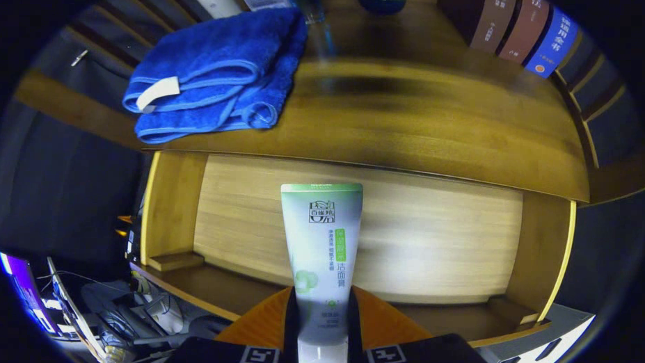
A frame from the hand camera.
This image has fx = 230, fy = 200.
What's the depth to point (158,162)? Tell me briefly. 23.8 cm from the camera.
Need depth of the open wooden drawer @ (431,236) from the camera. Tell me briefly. Maybe 25.1 cm.
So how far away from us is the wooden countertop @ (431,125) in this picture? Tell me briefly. I'd say 16.5 cm.
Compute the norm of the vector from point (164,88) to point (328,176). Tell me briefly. approx 22.3 cm
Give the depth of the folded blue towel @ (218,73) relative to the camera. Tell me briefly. It's about 15.6 cm away.
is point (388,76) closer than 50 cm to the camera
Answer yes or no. yes
